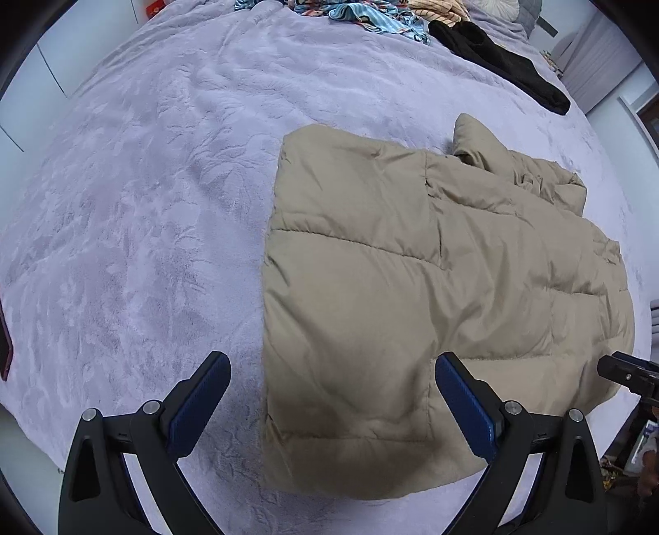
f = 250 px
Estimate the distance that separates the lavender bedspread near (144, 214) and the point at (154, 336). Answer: approx. 0.123 m
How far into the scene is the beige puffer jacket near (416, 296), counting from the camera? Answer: approx. 0.144 m
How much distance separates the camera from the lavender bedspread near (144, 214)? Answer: approx. 0.197 m
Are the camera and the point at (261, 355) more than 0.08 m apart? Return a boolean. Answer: true
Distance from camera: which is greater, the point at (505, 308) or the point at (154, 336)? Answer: the point at (154, 336)
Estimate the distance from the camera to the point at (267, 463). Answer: approx. 0.122 m
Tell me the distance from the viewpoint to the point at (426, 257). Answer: approx. 0.151 m
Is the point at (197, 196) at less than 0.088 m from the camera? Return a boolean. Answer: false
